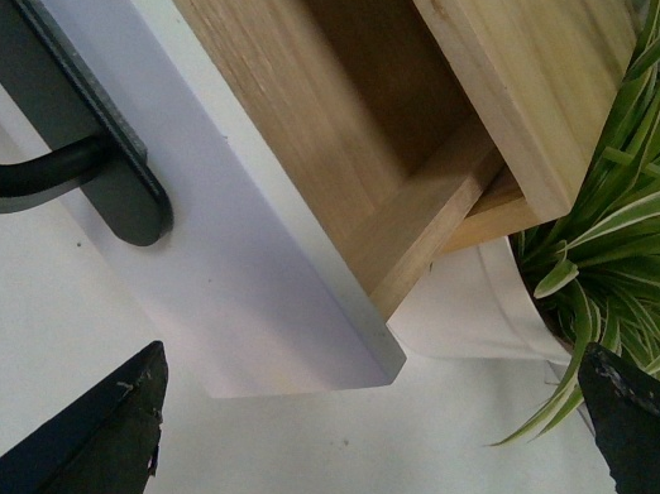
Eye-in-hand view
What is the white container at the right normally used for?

It is normally used for holding a growing plant.

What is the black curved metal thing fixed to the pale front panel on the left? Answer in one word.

Handle

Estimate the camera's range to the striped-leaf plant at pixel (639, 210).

7.1 inches.

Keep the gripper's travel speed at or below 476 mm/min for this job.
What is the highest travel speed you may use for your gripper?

My gripper may travel at no more than 476 mm/min.

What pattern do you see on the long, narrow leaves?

They have lengthwise stripes of green and pale cream.

